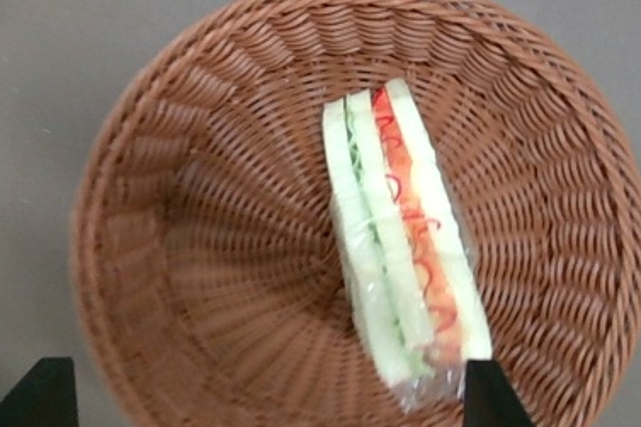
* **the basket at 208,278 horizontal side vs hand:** Left
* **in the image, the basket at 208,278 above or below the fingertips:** Above
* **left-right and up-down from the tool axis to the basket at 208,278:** Left: 5.3 centimetres, down: 5.0 centimetres
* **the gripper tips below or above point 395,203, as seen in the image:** Below
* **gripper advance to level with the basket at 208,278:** 20.6 centimetres
